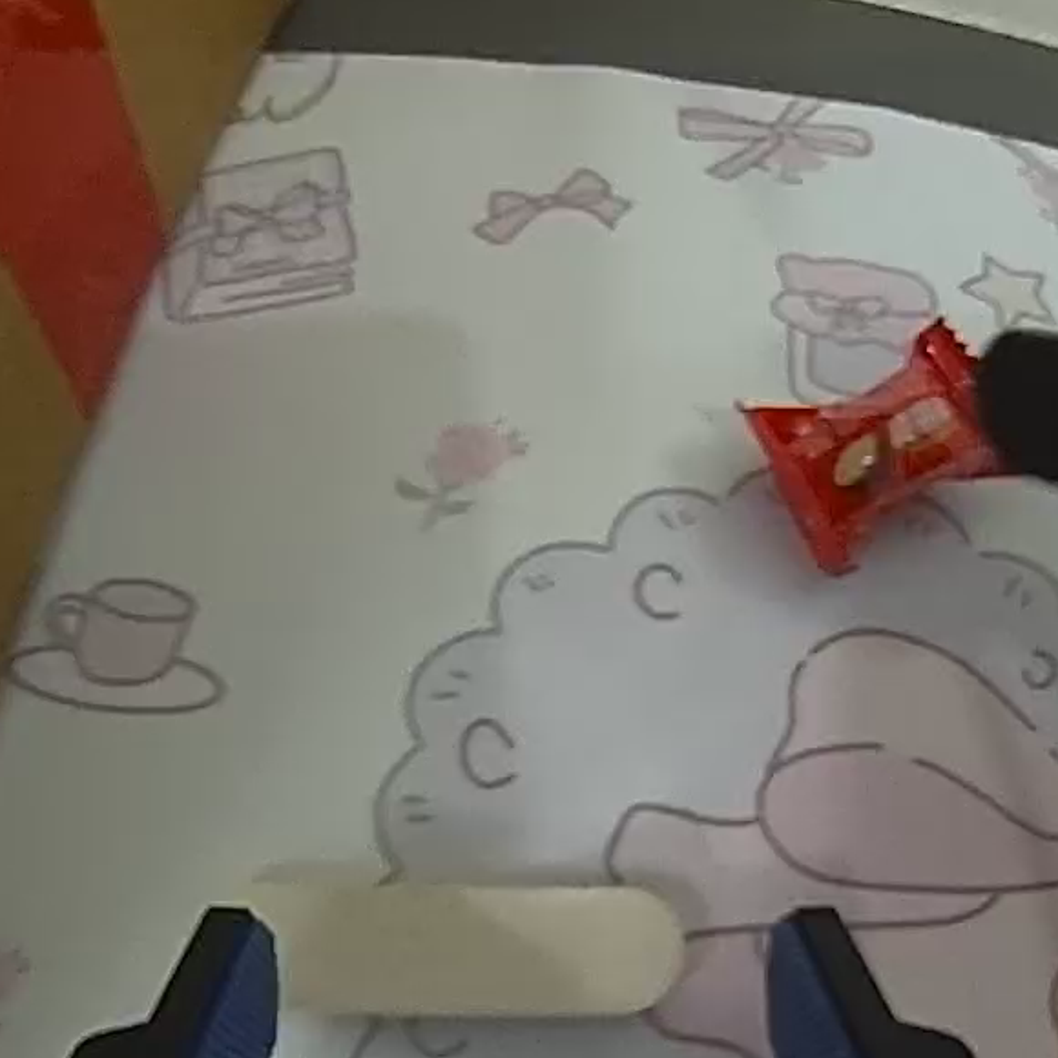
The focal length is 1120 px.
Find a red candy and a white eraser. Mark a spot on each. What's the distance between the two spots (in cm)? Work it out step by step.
Red candy: pixel (856, 458), depth ≈ 16.4 cm
White eraser: pixel (360, 945), depth ≈ 14.5 cm
Gap across the image ≈ 10.0 cm
Depth gap = 16.4 - 14.5 = 1.9 cm
Distance = sqrt(gap across the image^2 + depth gap^2) = sqrt(10.0^2 + 1.9^2) = 10.2 cm
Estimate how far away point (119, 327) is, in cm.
18.1
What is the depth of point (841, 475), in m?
0.165
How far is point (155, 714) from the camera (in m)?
0.162
